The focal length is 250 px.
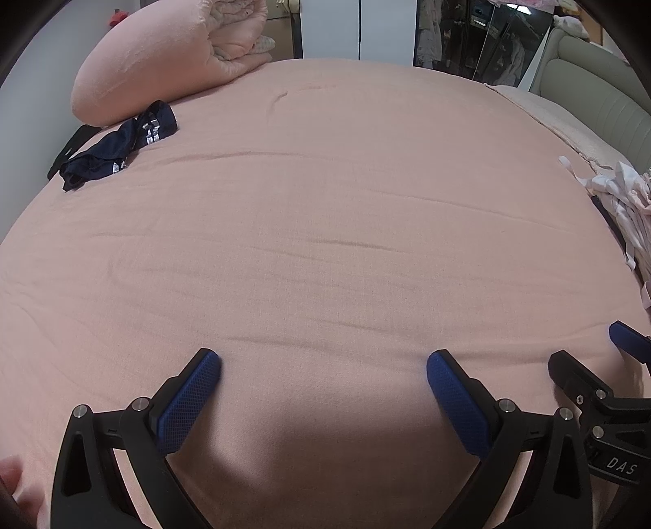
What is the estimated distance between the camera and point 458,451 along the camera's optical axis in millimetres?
82

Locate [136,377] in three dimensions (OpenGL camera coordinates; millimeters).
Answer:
(-100, -56, -99)

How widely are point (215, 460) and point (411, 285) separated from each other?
0.134 metres

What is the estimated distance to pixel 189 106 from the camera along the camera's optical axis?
1.296 ft

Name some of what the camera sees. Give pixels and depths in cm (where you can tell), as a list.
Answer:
- dark navy garment (118, 148)
- pink sheet (325, 203): 17.5 cm

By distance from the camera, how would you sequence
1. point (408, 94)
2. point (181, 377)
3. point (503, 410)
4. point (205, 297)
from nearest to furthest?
point (503, 410), point (181, 377), point (205, 297), point (408, 94)

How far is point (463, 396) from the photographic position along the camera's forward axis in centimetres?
7.3

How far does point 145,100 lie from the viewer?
41.6 centimetres

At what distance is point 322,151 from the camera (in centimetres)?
22.1

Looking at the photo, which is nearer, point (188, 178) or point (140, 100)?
point (188, 178)

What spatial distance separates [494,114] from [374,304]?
0.554 m

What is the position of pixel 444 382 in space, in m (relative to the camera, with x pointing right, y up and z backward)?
(0.050, -0.045, -0.089)

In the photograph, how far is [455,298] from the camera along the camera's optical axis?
128 mm

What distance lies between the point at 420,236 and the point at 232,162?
183mm

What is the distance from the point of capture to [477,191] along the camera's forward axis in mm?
189

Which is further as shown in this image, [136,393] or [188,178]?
[188,178]

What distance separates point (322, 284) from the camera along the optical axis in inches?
5.32

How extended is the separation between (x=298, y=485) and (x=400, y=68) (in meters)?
0.997
